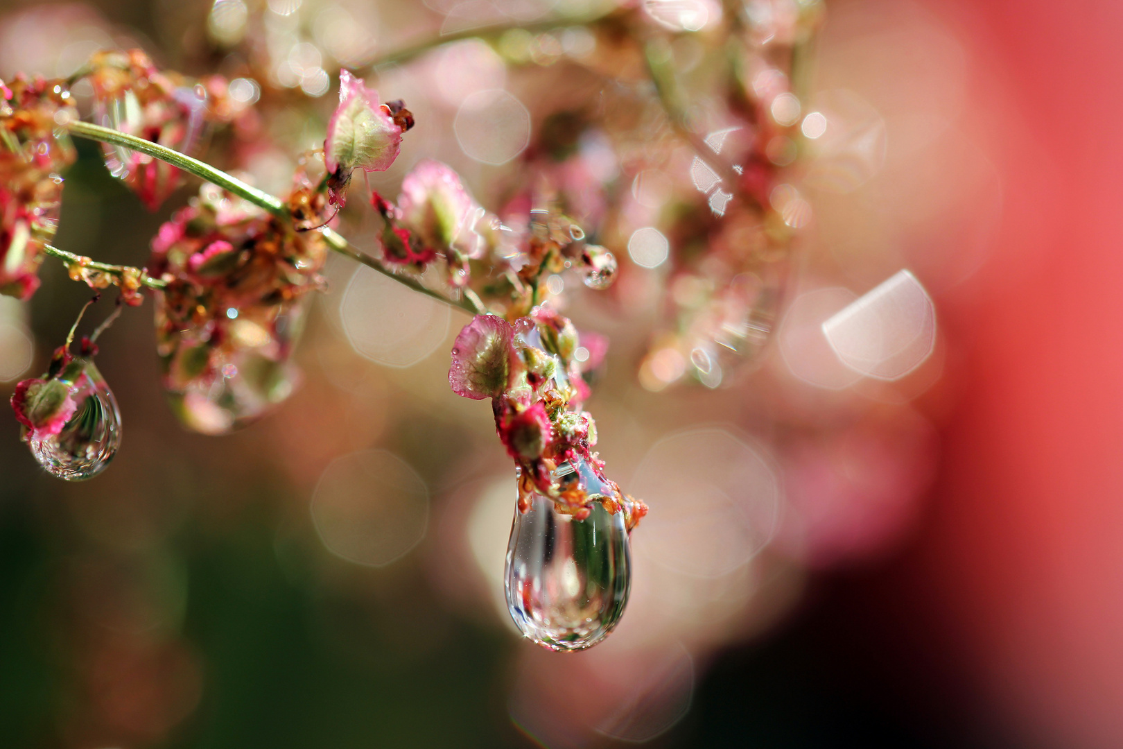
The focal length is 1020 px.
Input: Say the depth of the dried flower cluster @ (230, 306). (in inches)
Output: Roughly 1.2 in
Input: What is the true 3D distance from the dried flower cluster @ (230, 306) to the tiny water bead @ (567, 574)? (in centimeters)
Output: Roughly 1.3 cm
